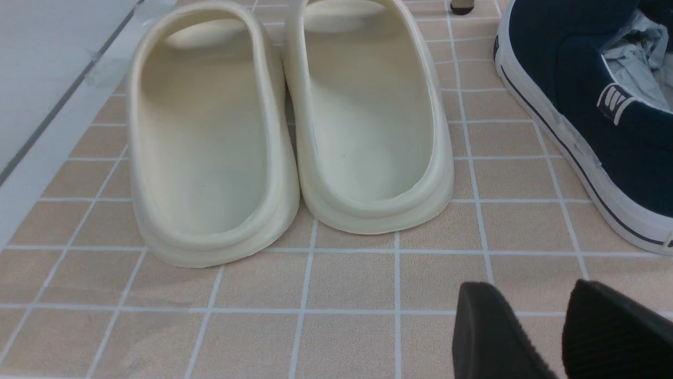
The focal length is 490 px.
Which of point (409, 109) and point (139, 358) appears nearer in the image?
point (139, 358)

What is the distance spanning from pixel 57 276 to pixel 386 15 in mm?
267

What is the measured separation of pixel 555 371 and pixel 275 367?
5.00 inches

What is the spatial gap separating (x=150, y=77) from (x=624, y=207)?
0.967 ft

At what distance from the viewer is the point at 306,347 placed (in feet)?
0.784

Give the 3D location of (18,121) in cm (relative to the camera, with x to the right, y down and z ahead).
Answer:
(-26.5, -5.7, 41.7)

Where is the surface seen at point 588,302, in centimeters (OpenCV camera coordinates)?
(5.3, 2.4, 10.4)

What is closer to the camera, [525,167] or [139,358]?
[139,358]

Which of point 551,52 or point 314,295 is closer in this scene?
point 314,295

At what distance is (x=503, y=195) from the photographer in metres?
0.301

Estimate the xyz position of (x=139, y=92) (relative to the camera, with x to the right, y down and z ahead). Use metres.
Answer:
(-0.123, -0.060, 0.311)

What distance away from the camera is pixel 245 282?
27.1 cm

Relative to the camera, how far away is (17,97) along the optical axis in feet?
1.462

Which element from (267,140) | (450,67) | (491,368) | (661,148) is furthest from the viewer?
(450,67)

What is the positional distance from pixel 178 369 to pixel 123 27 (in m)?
0.420

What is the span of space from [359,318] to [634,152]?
162mm

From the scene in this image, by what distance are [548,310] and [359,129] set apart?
158 millimetres

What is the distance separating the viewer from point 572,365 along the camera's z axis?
0.356 feet

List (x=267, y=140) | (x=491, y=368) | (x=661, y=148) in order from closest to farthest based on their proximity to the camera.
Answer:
(x=491, y=368) → (x=661, y=148) → (x=267, y=140)

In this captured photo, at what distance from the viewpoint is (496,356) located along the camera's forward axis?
8.7 cm

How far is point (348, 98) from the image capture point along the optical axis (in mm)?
346

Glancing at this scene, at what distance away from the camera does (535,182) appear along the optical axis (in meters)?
0.306

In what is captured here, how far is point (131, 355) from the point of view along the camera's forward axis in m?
0.245
